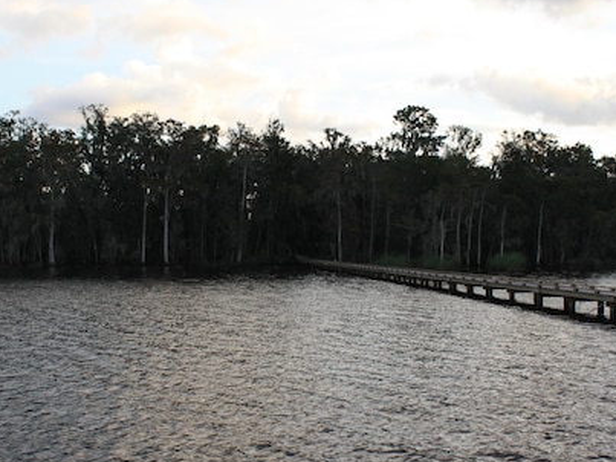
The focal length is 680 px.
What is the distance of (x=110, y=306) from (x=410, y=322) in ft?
55.3

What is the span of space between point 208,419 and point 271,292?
3404cm

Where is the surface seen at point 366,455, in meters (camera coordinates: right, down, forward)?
(1.10, 4.23, 12.74)

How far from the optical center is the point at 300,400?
17.0m

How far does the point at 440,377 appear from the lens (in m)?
20.0

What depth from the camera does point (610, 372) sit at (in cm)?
2081

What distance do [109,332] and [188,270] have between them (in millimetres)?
51007

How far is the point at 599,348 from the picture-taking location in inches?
1016

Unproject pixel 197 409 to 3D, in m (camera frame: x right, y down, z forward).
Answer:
(-2.62, 4.24, 15.99)

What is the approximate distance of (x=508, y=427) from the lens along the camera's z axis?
14657 mm

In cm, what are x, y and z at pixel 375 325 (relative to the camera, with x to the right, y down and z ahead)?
(312, 439, 3166)

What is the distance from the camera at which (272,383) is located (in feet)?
62.0

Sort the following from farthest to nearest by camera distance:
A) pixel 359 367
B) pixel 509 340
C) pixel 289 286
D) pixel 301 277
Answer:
1. pixel 301 277
2. pixel 289 286
3. pixel 509 340
4. pixel 359 367

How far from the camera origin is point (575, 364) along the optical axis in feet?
72.3

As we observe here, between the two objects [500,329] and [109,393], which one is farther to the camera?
[500,329]

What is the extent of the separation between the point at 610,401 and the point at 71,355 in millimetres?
16581

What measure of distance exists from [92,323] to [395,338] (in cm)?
1385

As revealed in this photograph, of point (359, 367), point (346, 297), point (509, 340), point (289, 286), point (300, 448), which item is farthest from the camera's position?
point (289, 286)

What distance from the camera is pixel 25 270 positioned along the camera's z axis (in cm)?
7324

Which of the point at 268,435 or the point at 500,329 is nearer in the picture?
the point at 268,435

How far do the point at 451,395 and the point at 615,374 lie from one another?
6.29 m

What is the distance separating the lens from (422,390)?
1812 cm

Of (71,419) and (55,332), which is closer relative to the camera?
(71,419)
